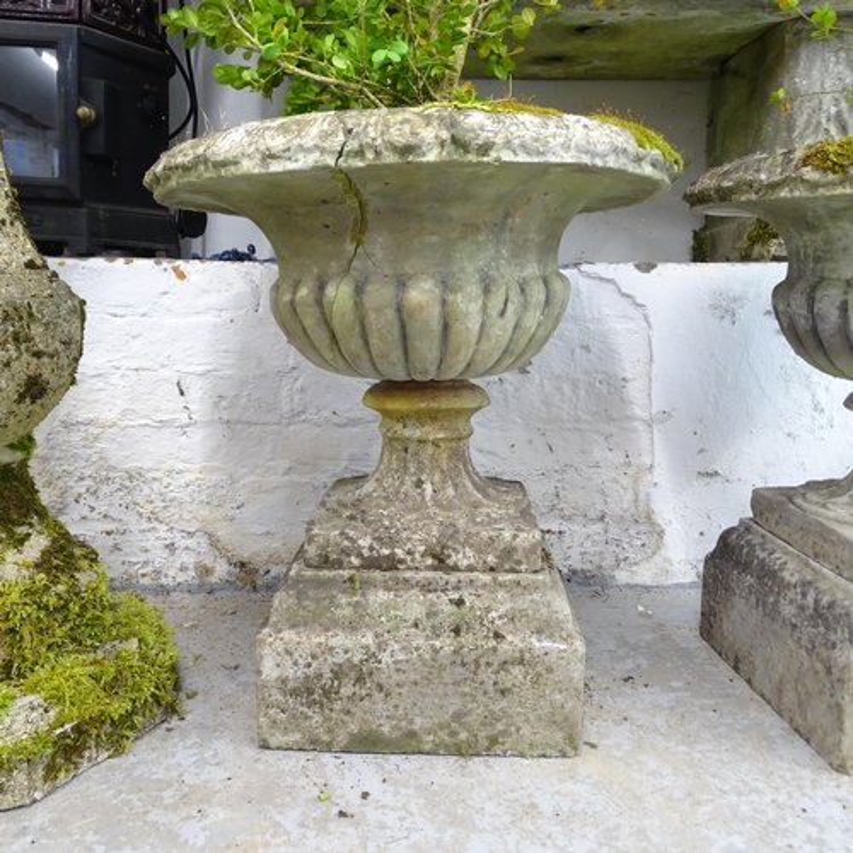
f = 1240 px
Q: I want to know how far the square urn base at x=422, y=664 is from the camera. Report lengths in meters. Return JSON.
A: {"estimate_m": 1.39}
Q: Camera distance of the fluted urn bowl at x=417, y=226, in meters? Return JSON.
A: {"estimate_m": 1.34}
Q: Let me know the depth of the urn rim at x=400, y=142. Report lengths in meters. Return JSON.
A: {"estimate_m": 1.21}
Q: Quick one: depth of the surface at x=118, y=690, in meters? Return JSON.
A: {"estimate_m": 1.39}
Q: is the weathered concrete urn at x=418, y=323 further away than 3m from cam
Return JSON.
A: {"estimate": false}
